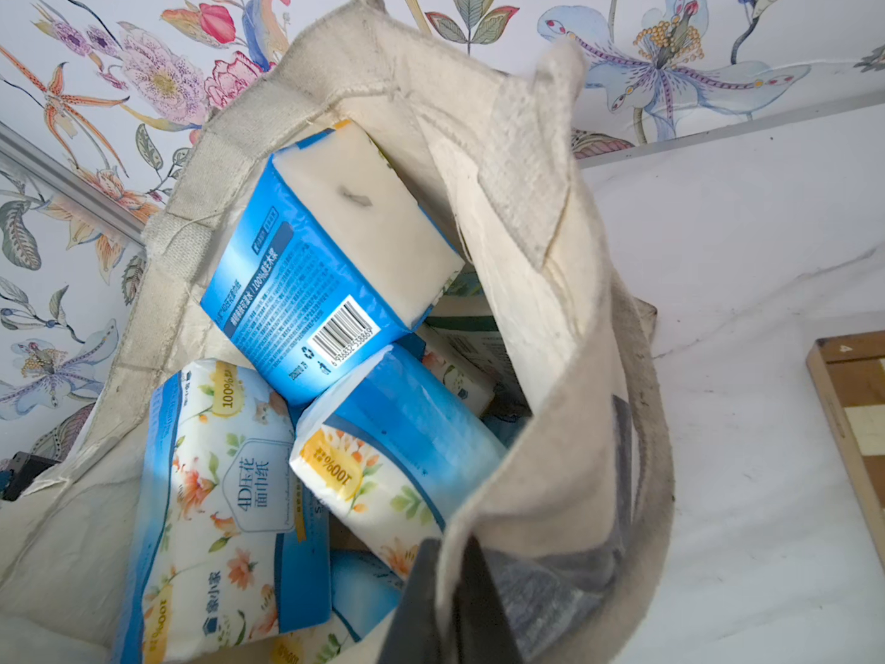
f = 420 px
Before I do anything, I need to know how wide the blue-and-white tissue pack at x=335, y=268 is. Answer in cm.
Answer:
8.4 cm
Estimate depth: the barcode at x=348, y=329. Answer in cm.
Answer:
Approximately 18.6 cm.
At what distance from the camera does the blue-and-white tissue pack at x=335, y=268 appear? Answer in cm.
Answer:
17.8 cm, roughly.
